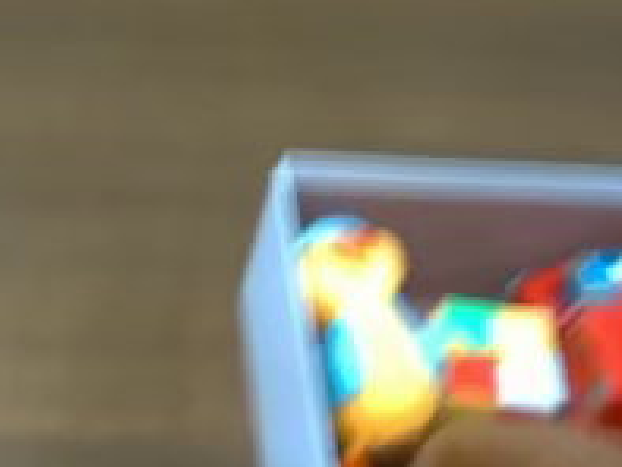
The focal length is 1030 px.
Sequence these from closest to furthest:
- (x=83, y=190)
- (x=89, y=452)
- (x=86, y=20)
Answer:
(x=89, y=452) → (x=83, y=190) → (x=86, y=20)

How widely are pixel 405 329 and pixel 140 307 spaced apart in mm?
137

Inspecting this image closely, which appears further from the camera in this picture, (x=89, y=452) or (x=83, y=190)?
(x=83, y=190)

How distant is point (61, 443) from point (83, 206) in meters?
0.14

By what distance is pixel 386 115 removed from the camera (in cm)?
62.5

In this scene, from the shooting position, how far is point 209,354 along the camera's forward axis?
1.579 feet

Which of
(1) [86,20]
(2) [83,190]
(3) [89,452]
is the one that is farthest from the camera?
(1) [86,20]

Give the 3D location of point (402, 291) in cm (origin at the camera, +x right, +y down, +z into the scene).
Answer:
(4.3, 3.0, 52.1)

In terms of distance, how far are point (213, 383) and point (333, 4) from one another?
0.31 meters

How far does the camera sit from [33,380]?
0.45 meters

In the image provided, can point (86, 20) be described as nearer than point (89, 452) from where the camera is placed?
No

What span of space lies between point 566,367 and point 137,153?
249 millimetres

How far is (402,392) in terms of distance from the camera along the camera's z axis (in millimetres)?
407

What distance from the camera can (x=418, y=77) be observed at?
2.146 ft

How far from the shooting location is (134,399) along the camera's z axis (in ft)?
1.49

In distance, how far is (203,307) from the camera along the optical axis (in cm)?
50.0

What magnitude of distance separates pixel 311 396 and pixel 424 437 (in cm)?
6.0

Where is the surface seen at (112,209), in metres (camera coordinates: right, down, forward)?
(-0.104, -0.012, 0.530)

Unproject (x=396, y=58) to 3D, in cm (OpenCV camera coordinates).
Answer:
(4.8, -10.5, 66.2)

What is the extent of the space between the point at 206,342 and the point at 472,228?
5.20 inches

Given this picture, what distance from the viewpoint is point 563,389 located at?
1.488 ft

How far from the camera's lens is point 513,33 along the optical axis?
70.2cm
